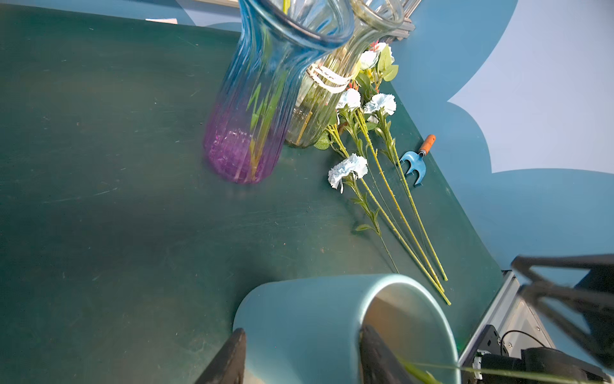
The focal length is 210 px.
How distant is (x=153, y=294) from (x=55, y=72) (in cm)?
28.1

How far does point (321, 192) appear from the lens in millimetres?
378

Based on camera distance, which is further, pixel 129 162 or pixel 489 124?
pixel 489 124

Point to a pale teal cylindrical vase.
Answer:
(299,309)

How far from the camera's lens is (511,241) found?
0.553 metres

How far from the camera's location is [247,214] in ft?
1.009

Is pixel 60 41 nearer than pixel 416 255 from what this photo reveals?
Yes

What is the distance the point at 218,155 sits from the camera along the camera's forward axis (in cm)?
28.3

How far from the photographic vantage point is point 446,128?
58.2 centimetres

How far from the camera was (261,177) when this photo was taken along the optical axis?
0.310m

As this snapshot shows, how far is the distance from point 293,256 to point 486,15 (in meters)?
0.626

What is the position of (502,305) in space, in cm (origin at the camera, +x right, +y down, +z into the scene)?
(47.0, 21.9, 50.4)

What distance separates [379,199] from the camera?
1.434ft

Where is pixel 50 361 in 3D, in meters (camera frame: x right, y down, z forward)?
(-0.224, 0.128, 0.189)

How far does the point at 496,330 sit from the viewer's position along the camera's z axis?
464 mm

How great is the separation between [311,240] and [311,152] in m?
0.155

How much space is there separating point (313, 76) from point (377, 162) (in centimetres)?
24.7

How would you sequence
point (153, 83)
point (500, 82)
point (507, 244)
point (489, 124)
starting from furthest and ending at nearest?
point (507, 244)
point (489, 124)
point (500, 82)
point (153, 83)
